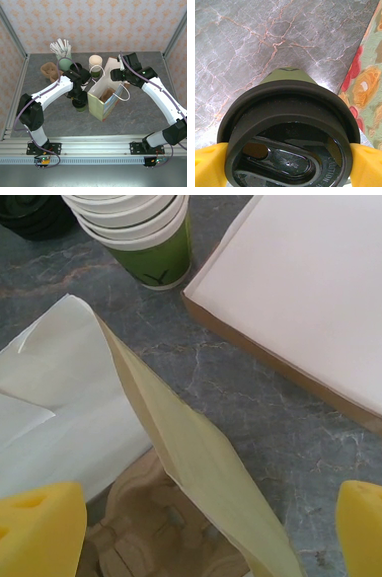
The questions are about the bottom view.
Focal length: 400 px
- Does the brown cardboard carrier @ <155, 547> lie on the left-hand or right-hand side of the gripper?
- left
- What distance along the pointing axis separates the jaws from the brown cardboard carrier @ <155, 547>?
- 134 mm
